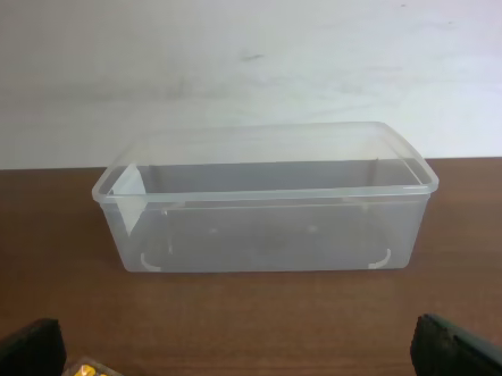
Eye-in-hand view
Q1. What is the remaining forward travel for the fingers to reach the container near (291, 198)? Measure in inches.
A1. 8.8

Q2. From the wrist camera view, is the container near (291, 198) on the gripper's left side? (yes/no)
A2. No.

